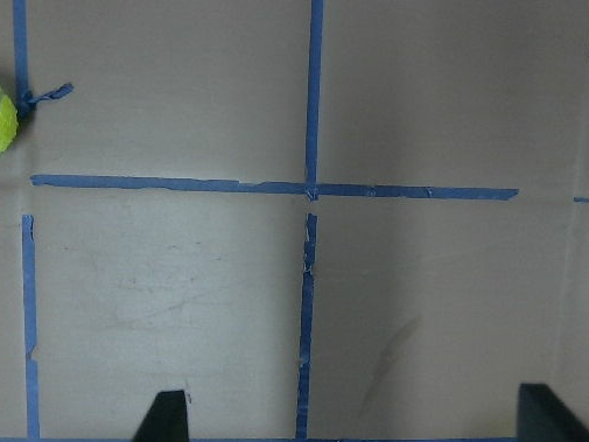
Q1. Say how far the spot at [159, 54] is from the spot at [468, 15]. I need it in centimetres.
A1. 26.3 centimetres.

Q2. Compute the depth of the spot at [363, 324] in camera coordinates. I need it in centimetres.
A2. 49.5 centimetres.

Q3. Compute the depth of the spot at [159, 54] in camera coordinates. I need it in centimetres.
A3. 44.7 centimetres.

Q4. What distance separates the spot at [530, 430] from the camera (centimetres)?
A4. 13.8 centimetres.

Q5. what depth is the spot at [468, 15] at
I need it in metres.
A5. 0.450 metres.

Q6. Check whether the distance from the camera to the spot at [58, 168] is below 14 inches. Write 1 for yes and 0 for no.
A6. 0

